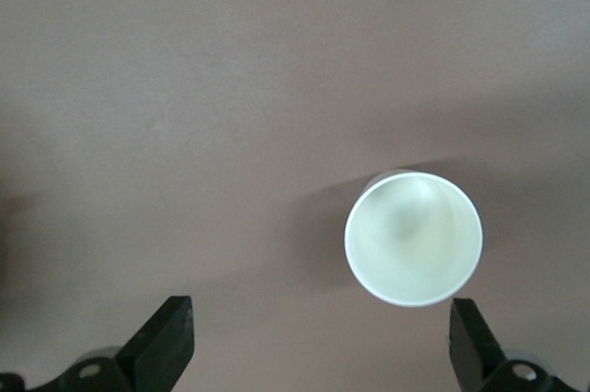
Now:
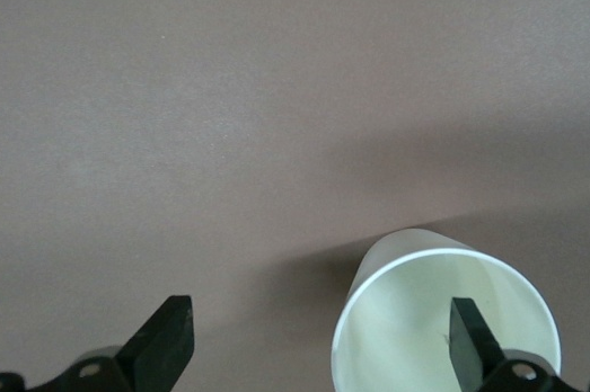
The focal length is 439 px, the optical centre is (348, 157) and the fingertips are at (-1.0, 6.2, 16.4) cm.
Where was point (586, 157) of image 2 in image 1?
[523, 120]
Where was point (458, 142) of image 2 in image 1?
[432, 108]
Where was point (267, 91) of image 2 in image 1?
[296, 71]
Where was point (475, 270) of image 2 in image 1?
[441, 196]
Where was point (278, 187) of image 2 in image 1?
[303, 140]
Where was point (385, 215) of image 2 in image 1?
[379, 160]
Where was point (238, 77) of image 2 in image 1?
[274, 60]
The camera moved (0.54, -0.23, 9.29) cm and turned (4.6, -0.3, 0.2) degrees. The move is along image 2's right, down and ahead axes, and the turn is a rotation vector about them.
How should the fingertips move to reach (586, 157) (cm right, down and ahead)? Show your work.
Match in image 1: (523, 120)
Lens distortion: small
Without the rotation = (523, 120) rotated by (-4.6, 0.3, -0.2) degrees = (525, 155)
Parallax in x = 525 − 586 = -61 px
Pixels from centre = 525 − 348 = 177 px
Depth = (focal length × move right − pixels from centre × move ahead) ÷ parallax = (439 × 0.54 − 177 × 9.29) ÷ (-61) = (237.06 − 1644.33) ÷ (-61) = -1407.27 ÷ (-61) = 23.1 cm
Right of the camera = (x − centre x) × depth ÷ focal length = (586 − 348) × 23.1 ÷ 439 = 12.5 cm
Down from the camera = (y − centre y) × depth ÷ focal length = (157 − 157) × 23.1 ÷ 439 = 0.0 cm
From the fingertips = (right, down, depth) − fingertips = (12.5, 0.0, 23.1) − (-1.0, 6.2, 16.4) = (13.5, -6.2, 6.7) cm
If I closed now, would that point be between the fingertips? no
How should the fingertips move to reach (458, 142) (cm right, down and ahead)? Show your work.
Match in image 1: (432, 108)
Lens distortion: small
Without the rotation = (432, 108) rotated by (-4.6, 0.3, -0.2) degrees = (434, 143)
Parallax in x = 434 − 458 = -24 px
Pixels from centre = 434 − 348 = 86 px
Depth = (focal length × move right − pixels from centre × move ahead) ÷ parallax = (439 × 0.54 − 86 × 9.29) ÷ (-24) = (237.06 − 798.94) ÷ (-24) = -561.88 ÷ (-24) = 23.4 cm
Right of the camera = (x − centre x) × depth ÷ focal length = (458 − 348) × 23.4 ÷ 439 = 5.9 cm
Down from the camera = (y − centre y) × depth ÷ focal length = (142 − 157) × 23.4 ÷ 439 = -0.8 cm
From the fingertips = (right, down, depth) − fingertips = (5.9, -0.8, 23.4) − (-1.0, 6.2, 16.4) = (6.9, -7.0, 7.0) cm
If I closed now, would that point be between the fingertips? no
